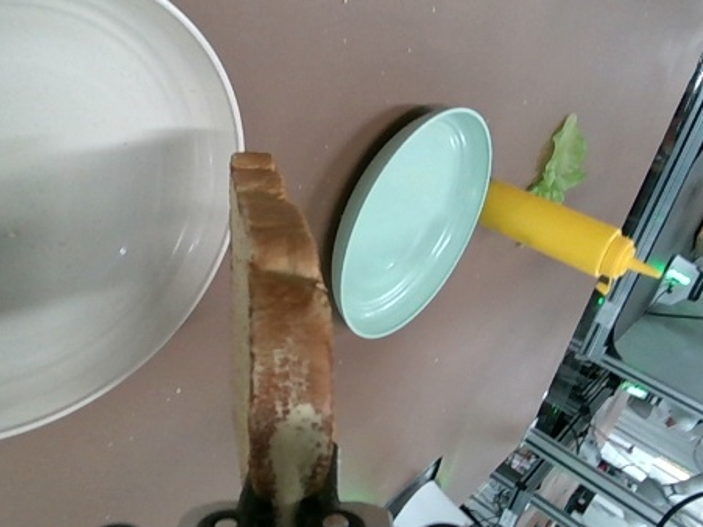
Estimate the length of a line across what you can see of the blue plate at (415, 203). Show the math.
Actual size ~ 19.6 cm
Opposite edges: (354, 329), (463, 110)
Size in the image = sqrt((463 - 354)**2 + (329 - 110)**2) = 245 px
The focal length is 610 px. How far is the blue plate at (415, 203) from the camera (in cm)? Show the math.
Depth = focal length * actual size / size in the image = 610 * 19.6 / 245 = 48.8 cm
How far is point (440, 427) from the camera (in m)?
0.908
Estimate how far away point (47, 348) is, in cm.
28.7
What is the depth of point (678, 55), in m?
1.082
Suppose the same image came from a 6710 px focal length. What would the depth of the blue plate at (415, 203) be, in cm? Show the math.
Depth = focal length * actual size / size in the image = 6710 * 19.6 / 245 = 536.8 cm
